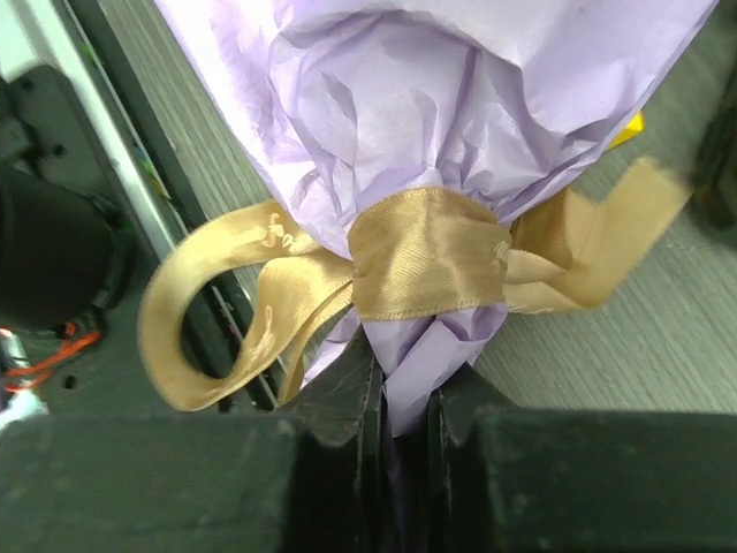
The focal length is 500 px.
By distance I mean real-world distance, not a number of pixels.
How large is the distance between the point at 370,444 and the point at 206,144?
20.3cm

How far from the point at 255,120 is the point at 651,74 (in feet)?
0.330

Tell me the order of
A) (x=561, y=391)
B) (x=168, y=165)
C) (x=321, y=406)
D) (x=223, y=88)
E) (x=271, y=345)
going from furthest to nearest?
1. (x=168, y=165)
2. (x=561, y=391)
3. (x=271, y=345)
4. (x=223, y=88)
5. (x=321, y=406)

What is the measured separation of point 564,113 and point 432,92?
0.087 feet

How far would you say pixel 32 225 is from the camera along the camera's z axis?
184 millimetres

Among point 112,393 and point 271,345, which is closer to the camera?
point 271,345

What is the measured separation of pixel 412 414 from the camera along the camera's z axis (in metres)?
0.089

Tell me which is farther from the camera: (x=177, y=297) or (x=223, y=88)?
(x=177, y=297)

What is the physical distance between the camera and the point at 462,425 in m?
0.073

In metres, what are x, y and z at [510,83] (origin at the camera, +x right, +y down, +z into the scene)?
(0.028, -0.038, 0.097)

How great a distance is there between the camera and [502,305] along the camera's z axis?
0.102 metres

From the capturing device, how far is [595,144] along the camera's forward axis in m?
0.101

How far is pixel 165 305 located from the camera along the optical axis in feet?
0.687

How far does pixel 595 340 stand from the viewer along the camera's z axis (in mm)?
194

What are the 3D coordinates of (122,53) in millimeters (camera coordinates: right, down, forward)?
(-123, -113, 264)

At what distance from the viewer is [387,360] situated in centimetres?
9.6

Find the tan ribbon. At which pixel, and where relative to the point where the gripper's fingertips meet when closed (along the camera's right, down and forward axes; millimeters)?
(428, 254), offset (0, -22, -54)

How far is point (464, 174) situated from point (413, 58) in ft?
0.083
